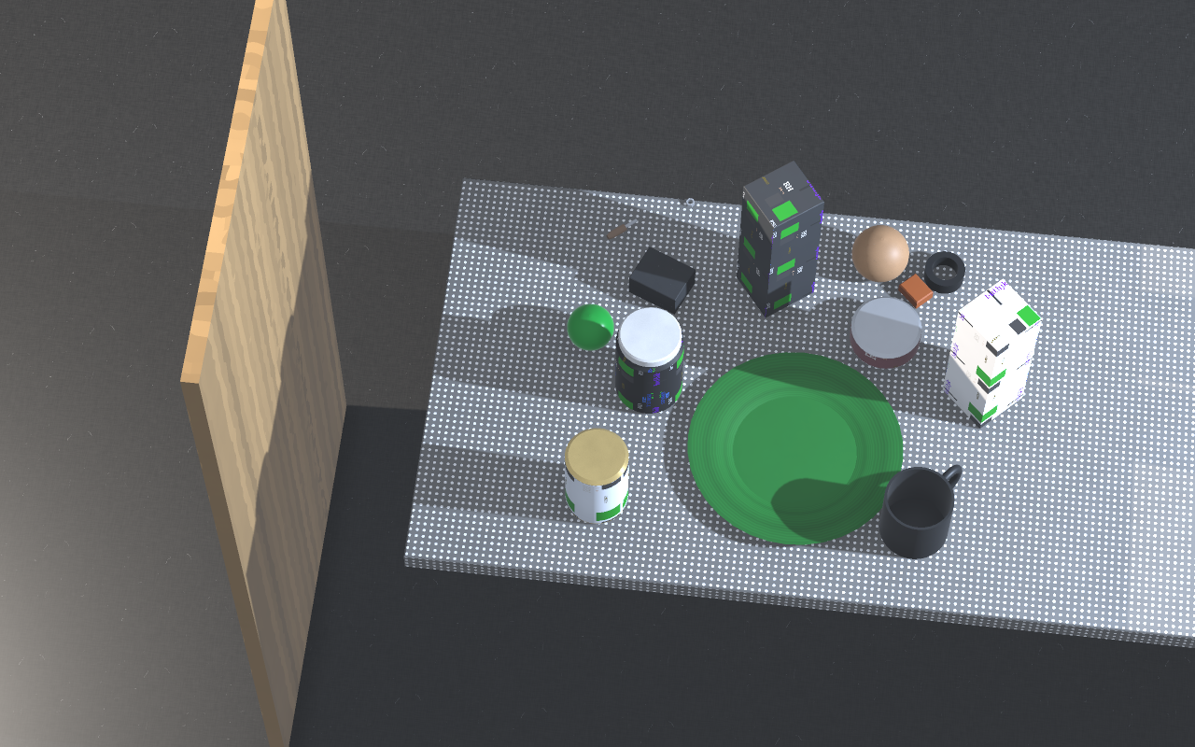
nearer to lens (the can near 885,332 / pixel 74,276)	the can near 885,332
distance from camera to the box near 991,353	3.7 meters
camera range to the block near 915,290	3.9 meters
depth reading for pixel 714,458	3.8 meters
viewer distance to pixel 774,607	4.4 meters
line length the box near 991,353 to pixel 807,561	0.3 meters
straight-line distance pixel 728,511 to the block near 915,290	0.4 meters
camera-nearest of pixel 178,269 and pixel 807,561	pixel 807,561
